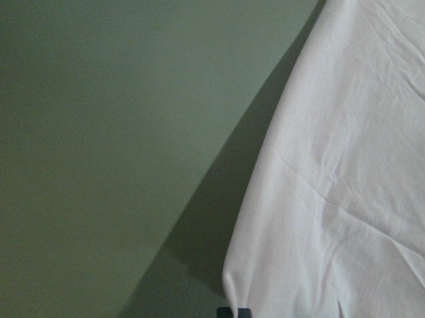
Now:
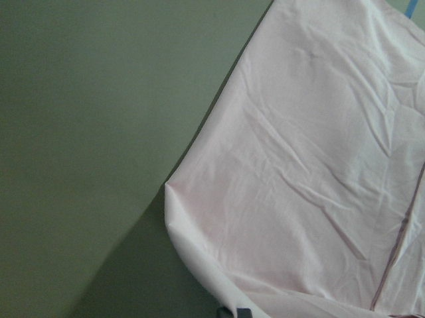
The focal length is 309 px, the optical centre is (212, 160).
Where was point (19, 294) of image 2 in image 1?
out of view
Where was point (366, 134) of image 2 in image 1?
out of view
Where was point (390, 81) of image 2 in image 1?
out of view
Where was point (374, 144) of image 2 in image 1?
out of view
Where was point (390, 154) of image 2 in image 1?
out of view
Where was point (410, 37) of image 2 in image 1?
out of view
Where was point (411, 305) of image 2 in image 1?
out of view
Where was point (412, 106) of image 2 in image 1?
out of view
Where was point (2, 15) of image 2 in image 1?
out of view
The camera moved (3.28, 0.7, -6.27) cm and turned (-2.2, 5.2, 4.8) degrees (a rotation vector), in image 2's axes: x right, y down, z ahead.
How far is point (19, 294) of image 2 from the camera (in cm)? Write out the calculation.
Match in image 1: out of view, so can't triangulate
Estimated depth ≈ 24.1 cm
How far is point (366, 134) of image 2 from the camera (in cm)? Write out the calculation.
Match in image 1: out of view, so can't triangulate
Estimated depth ≈ 33.5 cm
